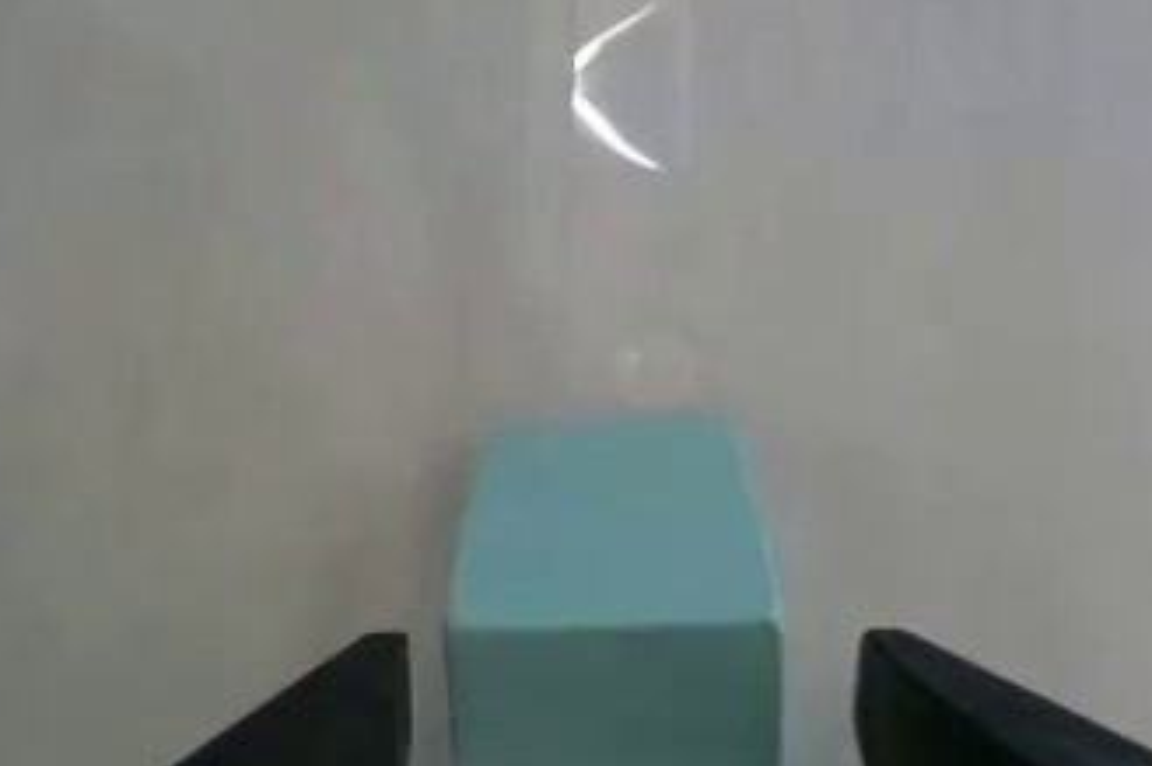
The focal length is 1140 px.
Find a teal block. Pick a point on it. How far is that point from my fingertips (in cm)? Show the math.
Where the fingertips would meet: pixel (663, 692), depth ≈ 10.9 cm
Teal block: pixel (618, 680), depth ≈ 10.2 cm
Ahead = object depth − fingertip depth = 10.2 − 10.9 = -0.7 cm
Right of the fingertips ≈ -0.5 cm
Down from the fingertips ≈ -0.2 cm
Total distance = √(ahead² + right² + down²) = √((-0.7)² + (-0.5)² + (-0.2)²) = 0.9 cm
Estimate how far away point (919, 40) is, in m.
0.145
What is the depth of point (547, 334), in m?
0.136
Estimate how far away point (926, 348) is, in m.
0.132
